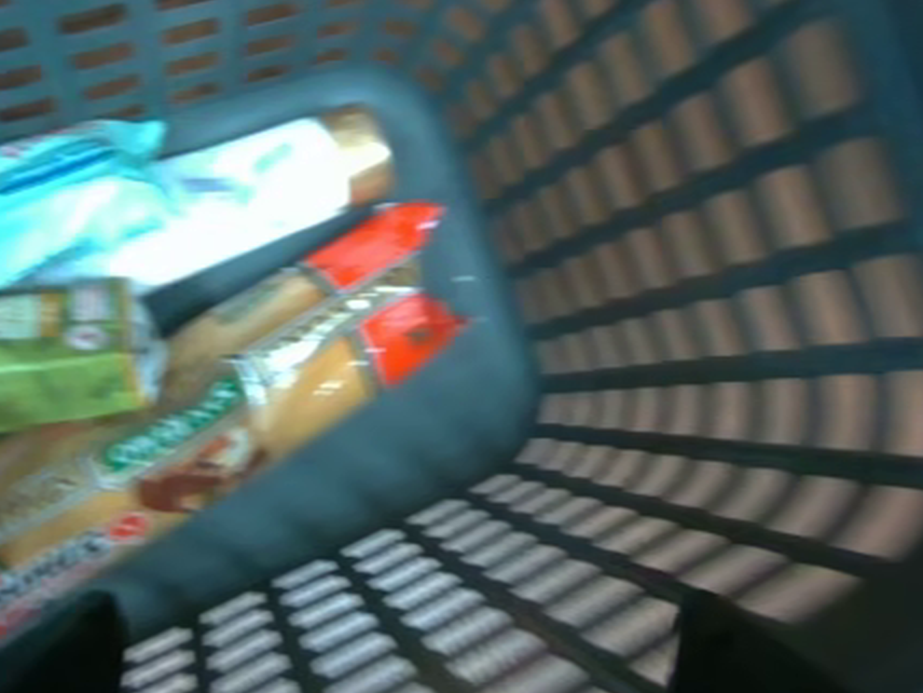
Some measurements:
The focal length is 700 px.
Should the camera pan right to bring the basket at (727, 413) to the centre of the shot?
Yes
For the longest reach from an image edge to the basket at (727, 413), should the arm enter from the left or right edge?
Left
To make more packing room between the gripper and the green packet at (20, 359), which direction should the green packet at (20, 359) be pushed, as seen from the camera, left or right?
Left
